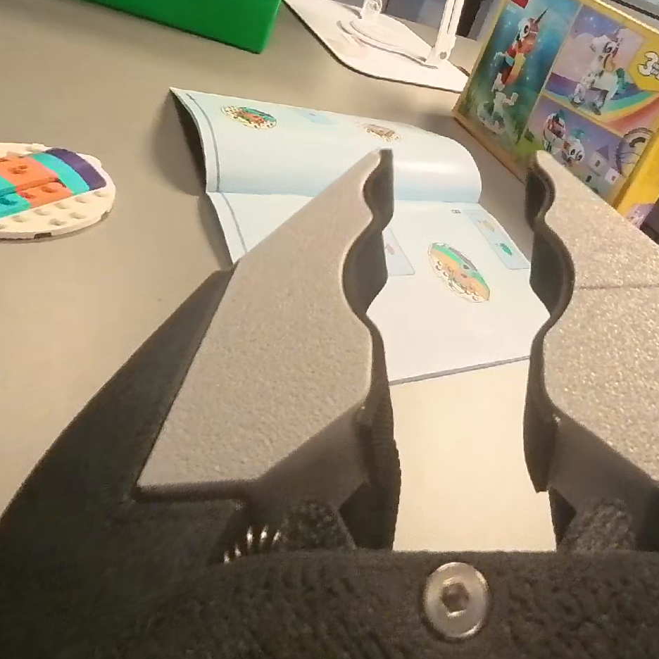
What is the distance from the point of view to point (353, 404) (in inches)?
3.02

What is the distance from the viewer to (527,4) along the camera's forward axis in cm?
37.4

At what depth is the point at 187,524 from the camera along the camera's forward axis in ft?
0.232

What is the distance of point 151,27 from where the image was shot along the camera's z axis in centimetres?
42.4

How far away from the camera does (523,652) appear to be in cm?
5.1

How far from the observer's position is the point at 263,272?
9.9 centimetres

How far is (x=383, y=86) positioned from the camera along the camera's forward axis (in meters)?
0.477

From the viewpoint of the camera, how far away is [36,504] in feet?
0.249

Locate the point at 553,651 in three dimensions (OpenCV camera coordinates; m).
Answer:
(0.019, 0.026, 0.051)

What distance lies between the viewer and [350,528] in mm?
186
